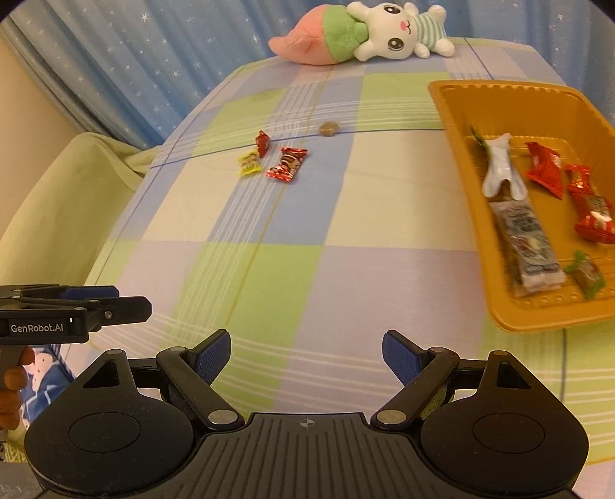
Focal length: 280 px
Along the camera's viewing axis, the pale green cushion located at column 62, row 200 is 87.4 centimetres out.
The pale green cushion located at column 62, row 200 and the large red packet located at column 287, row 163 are 116.5 centimetres apart.
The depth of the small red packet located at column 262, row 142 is 36.8 centimetres.
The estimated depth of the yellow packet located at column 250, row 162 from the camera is 36.3 centimetres.
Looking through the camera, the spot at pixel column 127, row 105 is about 95.6 centimetres away.
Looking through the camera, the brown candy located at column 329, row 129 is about 34.5 centimetres away.
